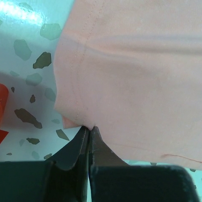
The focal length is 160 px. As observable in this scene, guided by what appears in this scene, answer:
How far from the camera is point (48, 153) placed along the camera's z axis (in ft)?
0.594

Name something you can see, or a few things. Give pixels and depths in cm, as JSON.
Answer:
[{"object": "salmon-pink t-shirt", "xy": [151, 76], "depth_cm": 17.4}]

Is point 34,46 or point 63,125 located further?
point 63,125

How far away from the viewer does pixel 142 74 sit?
17.2cm

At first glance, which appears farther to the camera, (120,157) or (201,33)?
(120,157)

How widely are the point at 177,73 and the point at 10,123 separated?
18.3 centimetres

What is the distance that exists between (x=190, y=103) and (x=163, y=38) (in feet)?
0.276

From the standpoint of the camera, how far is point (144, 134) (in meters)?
0.194

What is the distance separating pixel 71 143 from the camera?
0.099 metres

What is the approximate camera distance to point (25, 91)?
0.519ft

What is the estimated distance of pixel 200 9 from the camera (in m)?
0.163

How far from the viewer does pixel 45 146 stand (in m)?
0.178

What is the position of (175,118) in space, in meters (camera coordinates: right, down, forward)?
(0.088, 0.021, 0.194)

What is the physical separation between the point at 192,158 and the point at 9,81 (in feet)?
0.776

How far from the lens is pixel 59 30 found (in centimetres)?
14.8

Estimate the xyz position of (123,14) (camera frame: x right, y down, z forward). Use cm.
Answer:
(2.1, -8.1, 15.3)

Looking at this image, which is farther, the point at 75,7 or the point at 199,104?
the point at 199,104

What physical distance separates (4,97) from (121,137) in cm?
12.7
